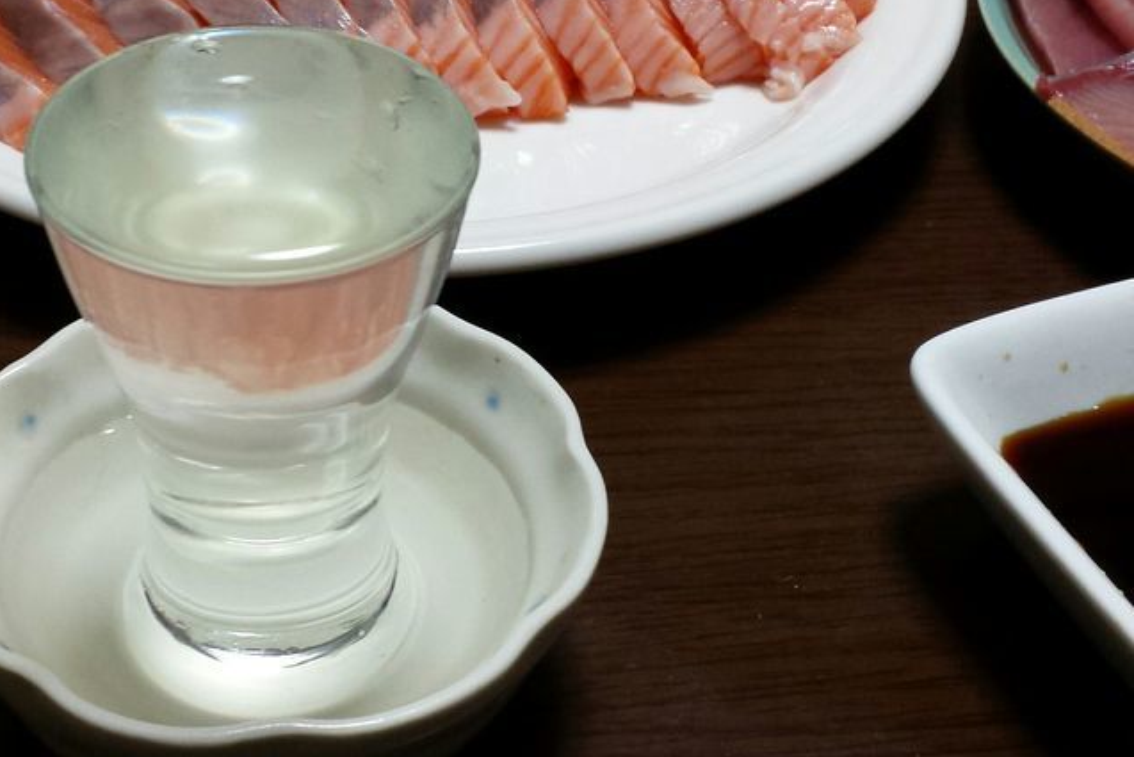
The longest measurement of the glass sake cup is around 96 millimetres.
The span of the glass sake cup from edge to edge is 53 millimetres.
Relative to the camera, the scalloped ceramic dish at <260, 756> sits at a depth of 399 millimetres.
